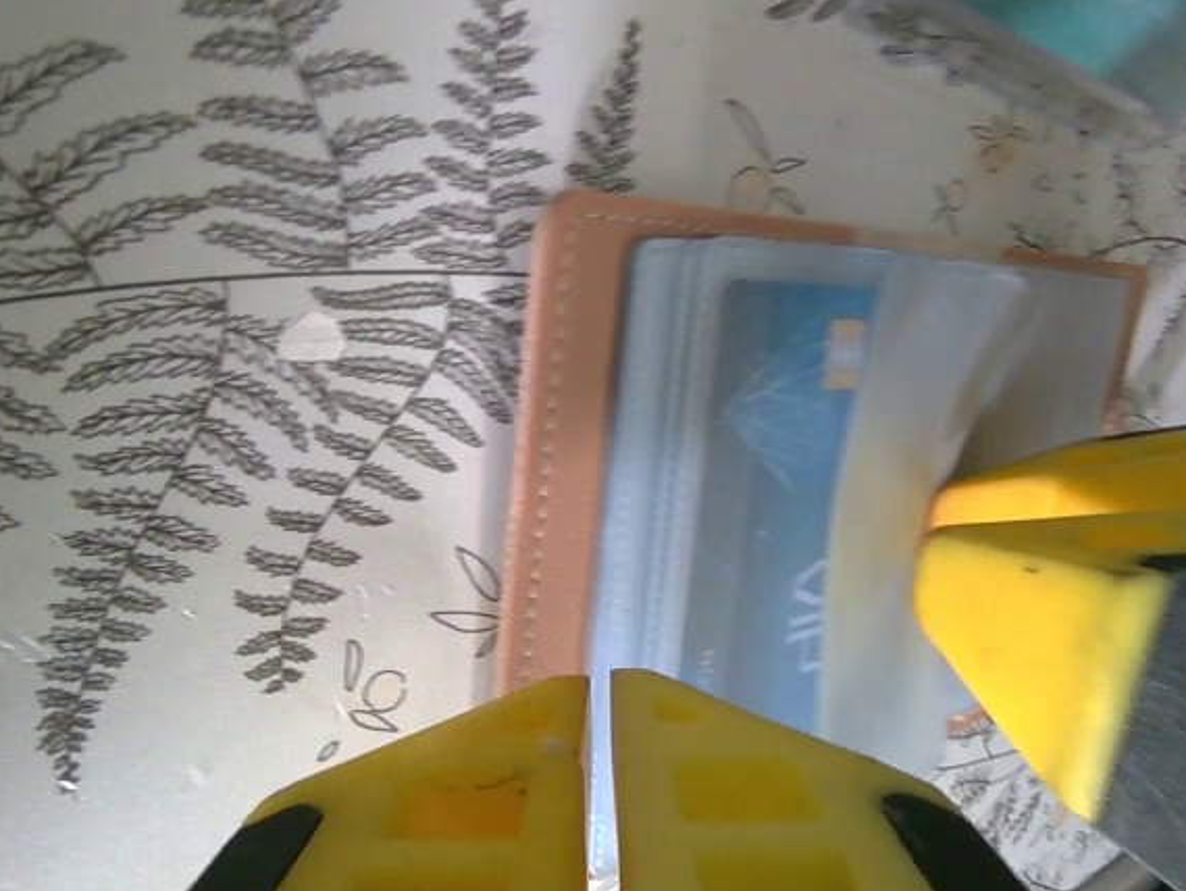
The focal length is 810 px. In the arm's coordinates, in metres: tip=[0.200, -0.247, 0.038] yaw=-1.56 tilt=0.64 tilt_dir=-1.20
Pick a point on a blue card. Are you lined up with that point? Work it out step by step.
Blue card: pixel (800, 477)
Spot straight below the gripper: (500, 628)
Offset right in the picture ≈ 0.054 m
Offset up in the picture ≈ 0.013 m
Picture right, in the arm's axes = (cos(yaw), sin(yaw)) = (cos(-1.56), sin(-1.56)) = (0.011, -1.000)
Picture up, in the arm's axes = (-sin(yaw), cos(yaw)) = (1.000, 0.011)
Move = offset right × picture right + offset up × picture up = 0.054 × (0.011, -1.000) + 0.013 × (1.000, 0.011) = (0.014, -0.054) m
Target = tip + move = (0.200, -0.247) + (0.014, -0.054) = (0.214, -0.301) m
Length of the move = √(0.014² + (-0.054)²) = 0.056 m
Lined up (within 0.02 m)? 0.056 ≥ 0.02, so no
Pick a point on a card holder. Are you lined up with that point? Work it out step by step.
Card holder: pixel (550, 436)
Spot straight below the gripper: (500, 628)
Offset right in the picture ≈ 0.008 m
Offset up in the picture ≈ 0.027 m
Picture right, in the arm's axes = (cos(yaw), sin(yaw)) = (cos(-1.56), sin(-1.56)) = (0.011, -1.000)
Picture up, in the arm's axes = (-sin(yaw), cos(yaw)) = (1.000, 0.011)
Move = offset right × picture right + offset up × picture up = 0.008 × (0.011, -1.000) + 0.027 × (1.000, 0.011) = (0.027, -0.008) m
Target = tip + move = (0.200, -0.247) + (0.027, -0.008) = (0.227, -0.255) m
Length of the move = √(0.027² + (-0.008)²) = 0.028 m
Lined up (within 0.02 m)? 0.028 ≥ 0.02, so no
